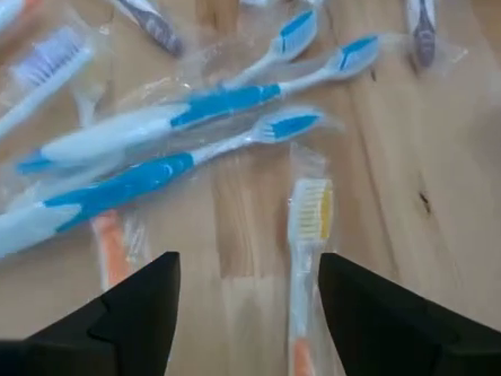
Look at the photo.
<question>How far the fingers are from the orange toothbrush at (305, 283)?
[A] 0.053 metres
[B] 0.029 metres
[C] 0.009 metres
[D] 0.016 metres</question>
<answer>A</answer>
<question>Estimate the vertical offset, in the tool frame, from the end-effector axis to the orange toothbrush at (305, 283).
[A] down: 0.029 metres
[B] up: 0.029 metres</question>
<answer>A</answer>
